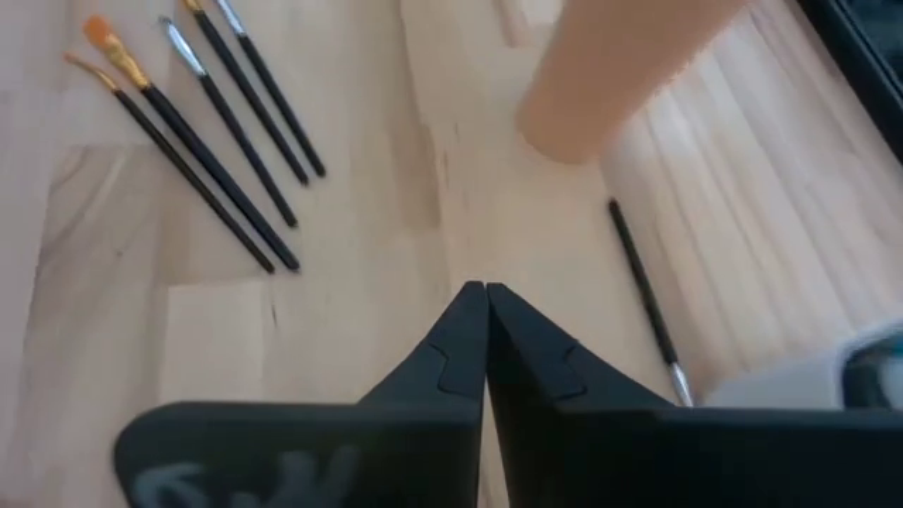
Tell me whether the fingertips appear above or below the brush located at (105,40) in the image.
below
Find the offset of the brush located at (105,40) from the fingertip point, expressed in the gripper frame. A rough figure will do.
left 20 cm, up 8 cm, forward 18 cm
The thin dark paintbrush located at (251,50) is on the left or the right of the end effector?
left
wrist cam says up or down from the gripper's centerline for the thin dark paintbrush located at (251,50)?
up
